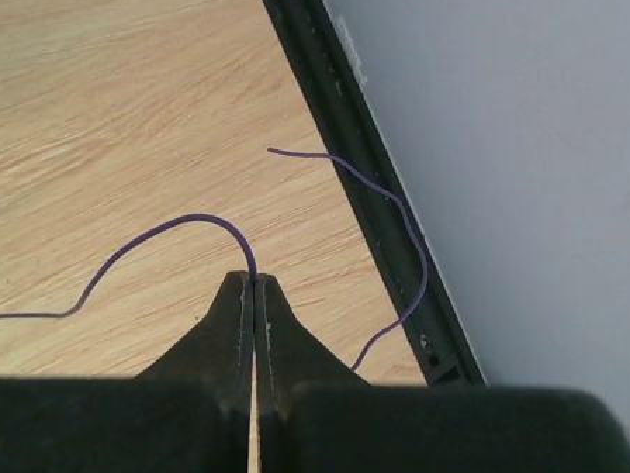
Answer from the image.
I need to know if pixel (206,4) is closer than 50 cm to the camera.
Yep

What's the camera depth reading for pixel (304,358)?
8.8 cm

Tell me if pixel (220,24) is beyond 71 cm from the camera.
Nope

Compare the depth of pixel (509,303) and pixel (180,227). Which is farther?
Pixel (509,303)

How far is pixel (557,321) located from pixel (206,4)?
29.9 cm

